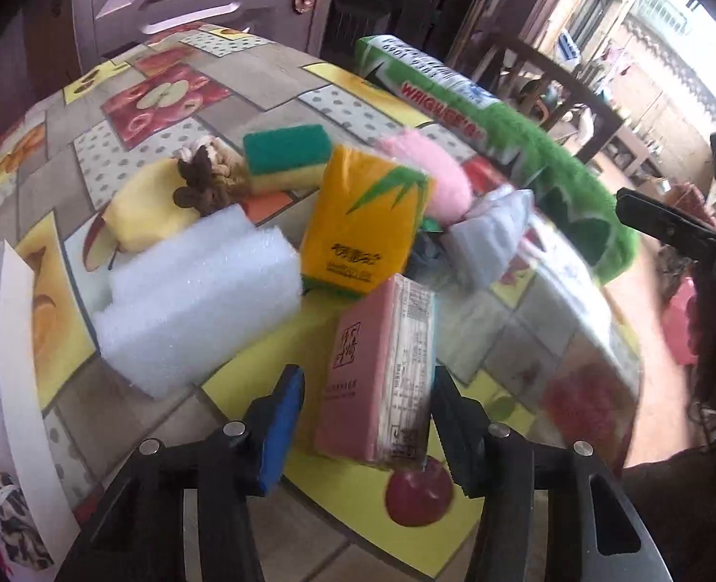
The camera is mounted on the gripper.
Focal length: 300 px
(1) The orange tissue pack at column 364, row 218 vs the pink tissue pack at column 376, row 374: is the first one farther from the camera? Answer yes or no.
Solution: yes
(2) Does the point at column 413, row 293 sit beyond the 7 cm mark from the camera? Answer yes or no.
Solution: yes
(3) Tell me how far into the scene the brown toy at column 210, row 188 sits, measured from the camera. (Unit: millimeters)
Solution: ~142 mm
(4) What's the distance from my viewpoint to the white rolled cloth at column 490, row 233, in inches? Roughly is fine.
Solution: ~7 in
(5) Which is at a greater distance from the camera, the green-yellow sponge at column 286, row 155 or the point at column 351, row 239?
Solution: the green-yellow sponge at column 286, row 155
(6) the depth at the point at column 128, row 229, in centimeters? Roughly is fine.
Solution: ~13 cm
